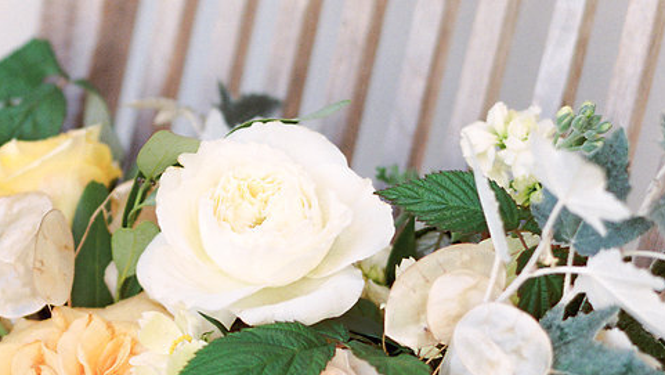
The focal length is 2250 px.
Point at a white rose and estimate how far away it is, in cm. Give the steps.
Location: (263, 229)
Endpoints: (143, 253), (389, 208)
Size in pixels = sqrt((389 - 143)**2 + (253 - 208)**2) = 250 px
Real size ~ 8.1 cm
Distance from the camera = focal length * real size / size in pixels = 2250 * 8.1 / 250 = 72.9 cm
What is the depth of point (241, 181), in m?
0.73
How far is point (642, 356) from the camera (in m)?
0.70
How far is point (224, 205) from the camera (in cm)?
73.1
